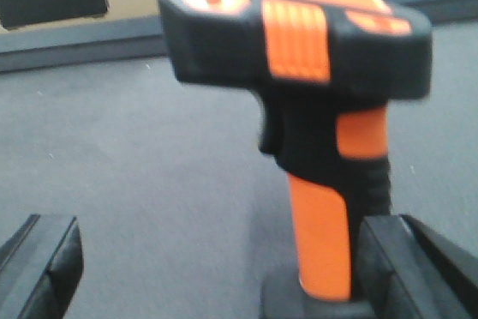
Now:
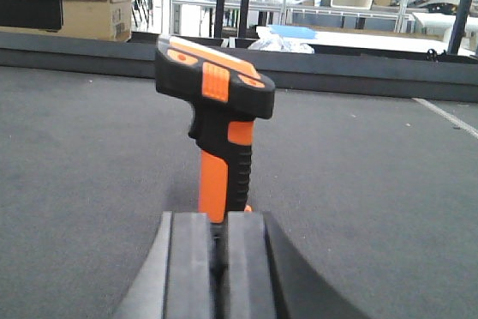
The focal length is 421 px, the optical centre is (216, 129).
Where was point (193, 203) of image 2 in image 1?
[288, 236]
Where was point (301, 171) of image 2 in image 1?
[451, 152]
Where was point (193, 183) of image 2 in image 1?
[284, 198]
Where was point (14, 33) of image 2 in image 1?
[59, 27]
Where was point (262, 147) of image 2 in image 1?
hidden
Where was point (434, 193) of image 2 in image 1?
out of view
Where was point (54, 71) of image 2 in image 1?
[109, 62]
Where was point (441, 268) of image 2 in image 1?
out of view
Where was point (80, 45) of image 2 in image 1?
[130, 27]
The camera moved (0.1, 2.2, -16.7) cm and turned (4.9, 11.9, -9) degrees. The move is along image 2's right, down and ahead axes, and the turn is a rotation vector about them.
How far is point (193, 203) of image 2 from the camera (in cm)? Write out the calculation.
In image 1: (288, 236)
Lens distortion: small
Without the rotation = (288, 236) rotated by (-4.9, -11.9, 9) degrees = (180, 277)
Parallax in y = 277 - 203 = 74 px
Pixels from centre = 277 - 129 = 148 px
Depth = (focal length × move down - pixels from centre × move ahead) / parallax = (421 × 2.2 - 148 × (-16.7)) / 74 = (926.2 - (-2471.6)) / 74 = 3397.8 / 74 = 45.9 cm
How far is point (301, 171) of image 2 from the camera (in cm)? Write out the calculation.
In image 1: (451, 152)
Lens distortion: small
Without the rotation = (451, 152) rotated by (-4.9, -11.9, 9) degrees = (341, 212)
Parallax in y = 212 - 171 = 41 px
Pixels from centre = 212 - 129 = 83 px
Depth = (focal length × move down - pixels from centre × move ahead) / parallax = (421 × 2.2 - 83 × (-16.7)) / 41 = (926.2 - (-1386.1)) / 41 = 2312.3 / 41 = 56.4 cm
